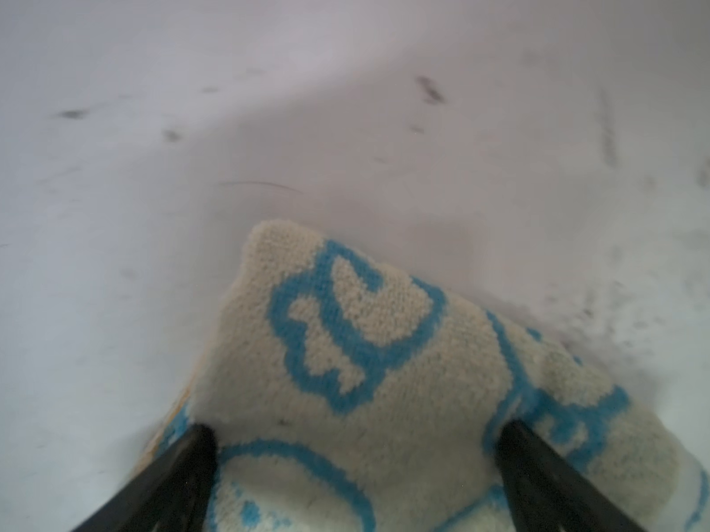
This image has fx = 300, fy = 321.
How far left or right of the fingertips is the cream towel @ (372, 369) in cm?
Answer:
right: 0.4cm
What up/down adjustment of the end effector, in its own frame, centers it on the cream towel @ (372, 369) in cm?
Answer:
up: 2.2cm
